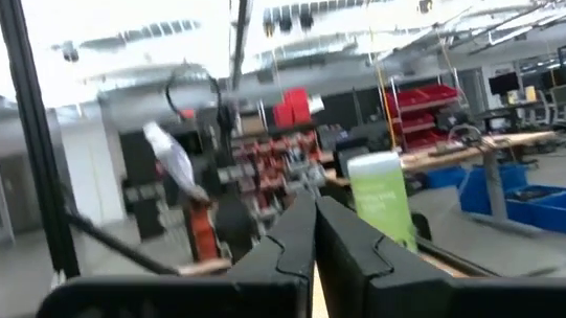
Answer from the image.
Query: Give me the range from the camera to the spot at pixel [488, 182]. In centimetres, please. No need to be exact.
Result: Its depth is about 273 cm.
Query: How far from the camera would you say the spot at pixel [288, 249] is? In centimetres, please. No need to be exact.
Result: I'd estimate 7 cm.
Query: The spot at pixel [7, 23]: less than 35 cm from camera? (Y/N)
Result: N
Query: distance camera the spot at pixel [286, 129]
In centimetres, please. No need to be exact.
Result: The camera is 230 cm from the spot at pixel [286, 129].
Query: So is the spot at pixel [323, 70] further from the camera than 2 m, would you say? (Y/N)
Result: Y
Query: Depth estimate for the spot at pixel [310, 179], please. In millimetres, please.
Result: Looks like 2325 mm.
